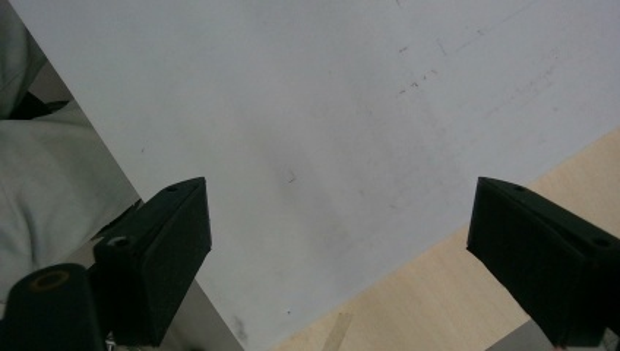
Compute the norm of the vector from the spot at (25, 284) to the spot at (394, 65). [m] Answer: 0.237
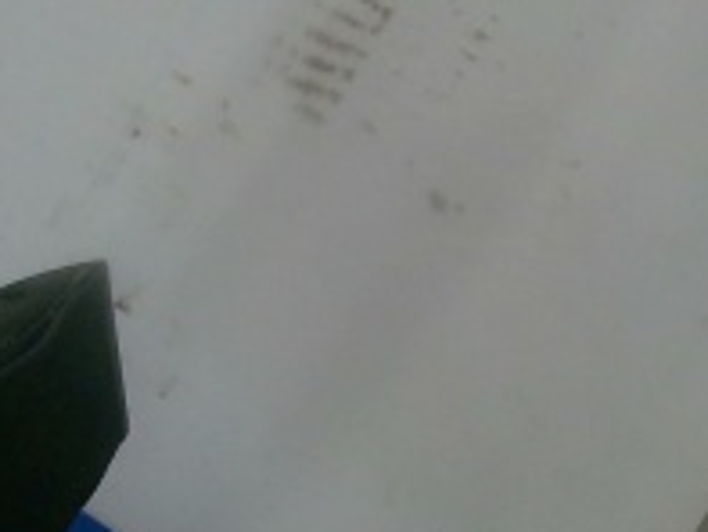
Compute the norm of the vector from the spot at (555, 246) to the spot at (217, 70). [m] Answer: 0.168
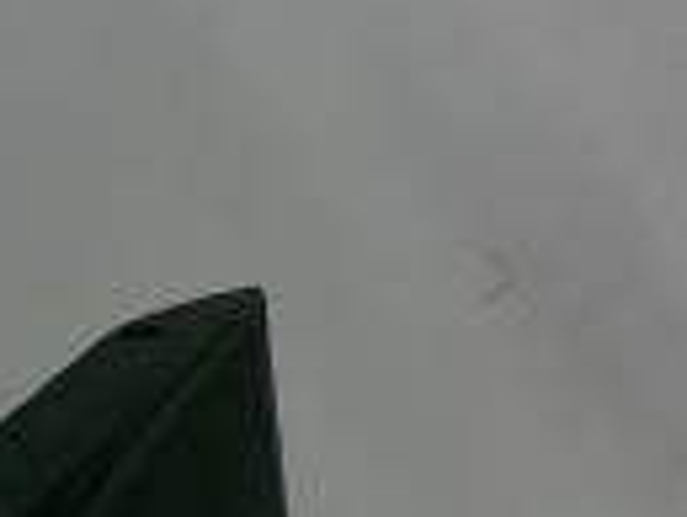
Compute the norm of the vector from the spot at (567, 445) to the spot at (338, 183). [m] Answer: 0.065
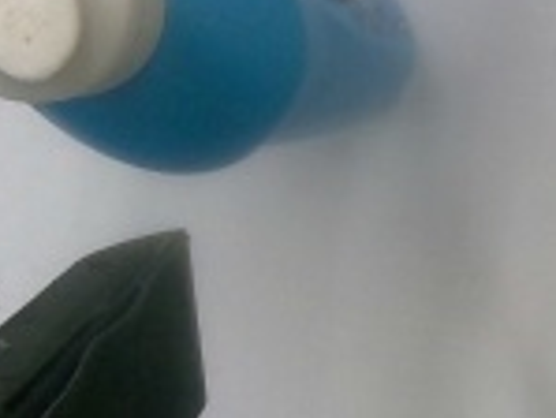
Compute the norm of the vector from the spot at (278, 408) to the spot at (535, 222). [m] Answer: 0.130
